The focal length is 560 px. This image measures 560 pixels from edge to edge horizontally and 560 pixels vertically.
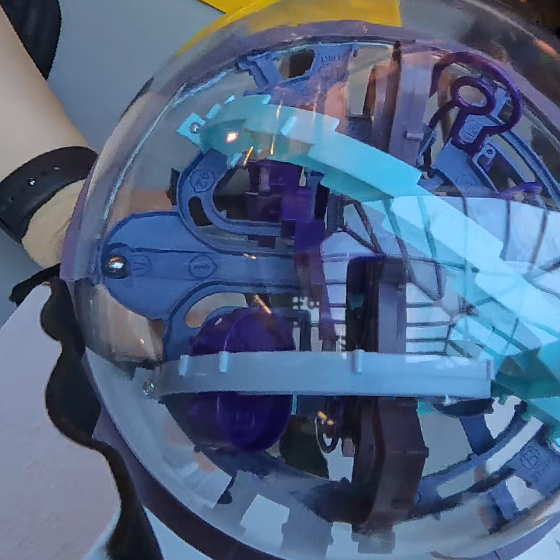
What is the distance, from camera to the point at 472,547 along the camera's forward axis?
11.8 centimetres

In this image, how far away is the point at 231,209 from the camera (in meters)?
0.122

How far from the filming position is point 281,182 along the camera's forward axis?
11.8cm

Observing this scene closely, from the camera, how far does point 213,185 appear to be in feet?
0.406

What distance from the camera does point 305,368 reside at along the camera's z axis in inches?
4.04

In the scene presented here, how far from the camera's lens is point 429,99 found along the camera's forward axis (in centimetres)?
11.6

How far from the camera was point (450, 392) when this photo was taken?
0.101 meters

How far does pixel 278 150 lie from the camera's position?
0.119 metres
